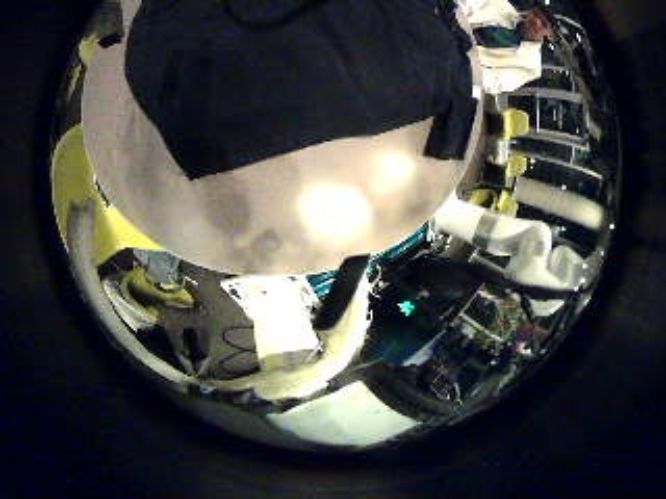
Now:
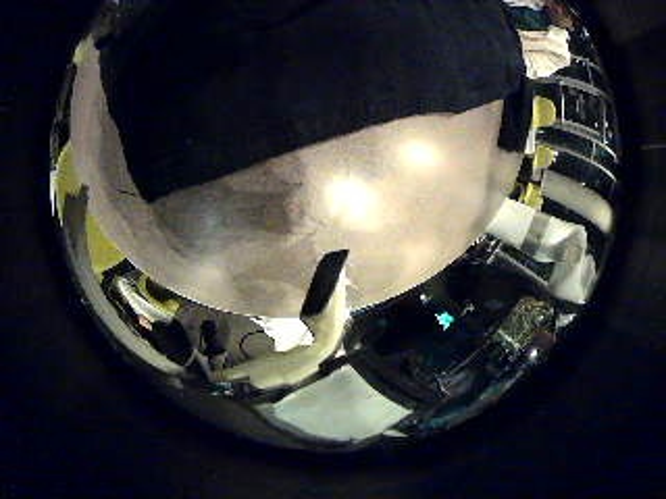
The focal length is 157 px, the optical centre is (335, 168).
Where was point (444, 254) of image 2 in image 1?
[380, 235]
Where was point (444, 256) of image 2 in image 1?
[381, 237]
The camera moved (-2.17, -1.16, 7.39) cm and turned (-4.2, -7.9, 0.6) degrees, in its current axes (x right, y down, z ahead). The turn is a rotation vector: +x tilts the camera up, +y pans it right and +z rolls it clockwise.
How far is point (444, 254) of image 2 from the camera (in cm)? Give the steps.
Same point in image 1: (380, 235)
Lens distortion: too large to triangulate
Depth ≈ 13.3 cm
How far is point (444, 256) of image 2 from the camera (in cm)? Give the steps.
Same point in image 1: (381, 237)
Lens distortion: too large to triangulate
Depth ≈ 13.5 cm
